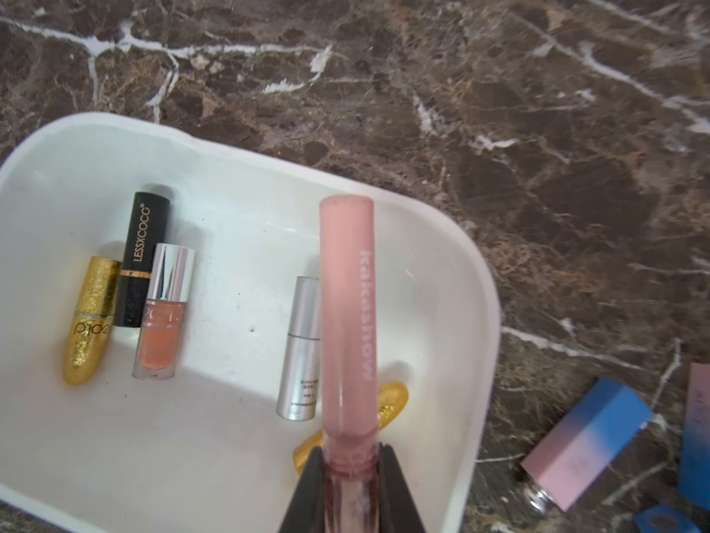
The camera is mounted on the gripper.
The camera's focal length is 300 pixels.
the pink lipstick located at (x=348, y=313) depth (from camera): 8.3 cm
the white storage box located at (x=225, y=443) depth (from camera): 18.0 cm
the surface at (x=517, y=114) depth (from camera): 20.6 cm
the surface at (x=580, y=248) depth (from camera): 19.4 cm
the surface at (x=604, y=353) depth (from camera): 18.6 cm
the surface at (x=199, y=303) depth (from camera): 19.3 cm
